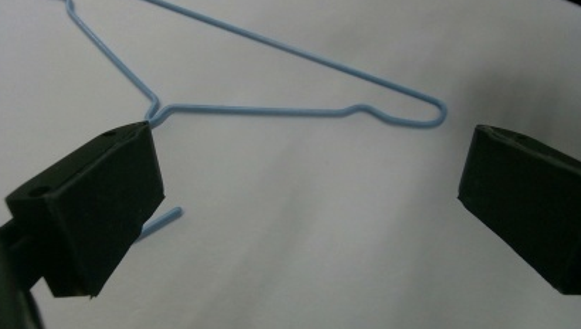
Compare the surface at [183, 302] with the surface at [495, 40]: which one is closer to the camera?
Answer:
surface at [183, 302]
Would you say the surface at [478, 285] lies more than 16 inches from where the camera is?
Answer:
No
Which would the camera see as farther away: the surface at [91, 68] or the surface at [330, 248]?
Answer:
surface at [91, 68]
Seen from the camera, which is farther off, the surface at [563, 227] or the surface at [292, 19]?
Answer:
surface at [292, 19]
Checking: how far is the surface at [292, 19] from the surface at [478, 285] (inches)?
Answer:
10.1
